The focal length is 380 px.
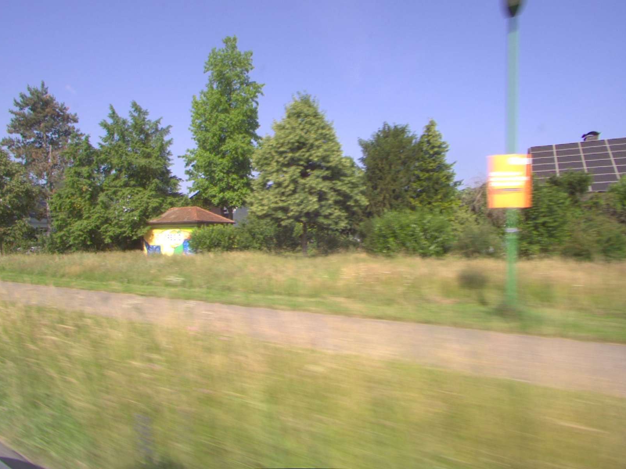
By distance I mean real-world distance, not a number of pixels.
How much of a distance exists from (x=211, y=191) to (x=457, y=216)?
64.0 ft

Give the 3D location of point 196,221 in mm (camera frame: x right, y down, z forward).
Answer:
(-7987, -879, 26051)

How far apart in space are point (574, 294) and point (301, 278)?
5662mm

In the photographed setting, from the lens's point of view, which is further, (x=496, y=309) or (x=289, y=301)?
(x=289, y=301)

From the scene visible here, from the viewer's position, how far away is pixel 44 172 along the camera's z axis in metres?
36.3

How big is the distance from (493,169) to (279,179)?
11.0 metres

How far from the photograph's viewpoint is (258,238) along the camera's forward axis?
28.0 metres

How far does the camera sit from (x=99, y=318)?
651 centimetres

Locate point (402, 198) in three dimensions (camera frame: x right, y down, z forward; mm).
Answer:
(5728, -2232, 24940)

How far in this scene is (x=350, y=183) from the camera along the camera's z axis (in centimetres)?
1739

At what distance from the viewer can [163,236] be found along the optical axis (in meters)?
28.4

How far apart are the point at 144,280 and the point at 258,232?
11.8 m

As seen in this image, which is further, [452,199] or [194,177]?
[194,177]

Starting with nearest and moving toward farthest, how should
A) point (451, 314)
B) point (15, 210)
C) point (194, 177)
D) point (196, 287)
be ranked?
1. point (451, 314)
2. point (196, 287)
3. point (15, 210)
4. point (194, 177)

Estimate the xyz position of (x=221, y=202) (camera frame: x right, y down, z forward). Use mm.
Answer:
(-8734, -2929, 36392)

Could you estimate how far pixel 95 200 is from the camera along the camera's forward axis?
30.4 m

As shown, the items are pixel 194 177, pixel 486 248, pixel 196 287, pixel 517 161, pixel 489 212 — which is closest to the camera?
pixel 517 161

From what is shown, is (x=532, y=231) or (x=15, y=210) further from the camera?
(x=15, y=210)

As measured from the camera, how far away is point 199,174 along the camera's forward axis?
114 feet

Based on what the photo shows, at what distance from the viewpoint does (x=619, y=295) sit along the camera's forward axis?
7.04 metres

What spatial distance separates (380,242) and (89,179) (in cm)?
2228

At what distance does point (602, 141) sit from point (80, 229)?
39.9 metres

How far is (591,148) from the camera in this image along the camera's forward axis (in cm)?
3041
